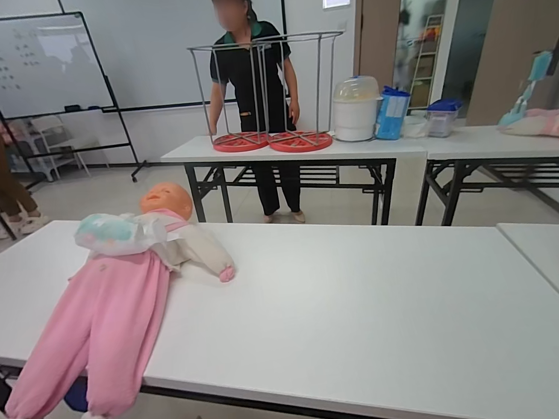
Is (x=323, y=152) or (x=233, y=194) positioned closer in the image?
(x=323, y=152)

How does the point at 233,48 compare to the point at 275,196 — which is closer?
the point at 233,48

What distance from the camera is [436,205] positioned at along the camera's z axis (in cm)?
216.8

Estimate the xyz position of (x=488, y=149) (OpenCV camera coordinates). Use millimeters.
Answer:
(1079, -312, 1396)

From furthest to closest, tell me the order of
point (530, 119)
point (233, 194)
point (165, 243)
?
point (233, 194), point (530, 119), point (165, 243)

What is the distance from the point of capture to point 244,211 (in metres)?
2.823

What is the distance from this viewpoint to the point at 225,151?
1375 mm

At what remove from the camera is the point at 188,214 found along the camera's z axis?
0.717 m

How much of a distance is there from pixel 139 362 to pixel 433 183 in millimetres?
1559

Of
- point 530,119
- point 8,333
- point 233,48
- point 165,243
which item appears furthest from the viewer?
point 233,48

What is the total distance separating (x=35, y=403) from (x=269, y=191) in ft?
6.334

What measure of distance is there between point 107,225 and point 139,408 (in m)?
0.900

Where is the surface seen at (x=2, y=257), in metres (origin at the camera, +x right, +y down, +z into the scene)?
(-0.707, 0.122, 0.691)

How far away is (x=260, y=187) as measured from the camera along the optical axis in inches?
87.23

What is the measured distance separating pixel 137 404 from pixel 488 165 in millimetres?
1938

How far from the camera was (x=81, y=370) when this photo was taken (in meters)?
0.402

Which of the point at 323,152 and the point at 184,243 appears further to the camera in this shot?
the point at 323,152

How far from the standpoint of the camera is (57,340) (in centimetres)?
40.0

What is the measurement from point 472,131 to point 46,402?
1.810m

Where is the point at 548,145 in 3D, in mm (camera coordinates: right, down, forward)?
(1222, -290, 1227)

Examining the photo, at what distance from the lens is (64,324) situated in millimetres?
416

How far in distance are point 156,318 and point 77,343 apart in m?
0.111

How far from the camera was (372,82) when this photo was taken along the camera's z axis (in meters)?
1.245
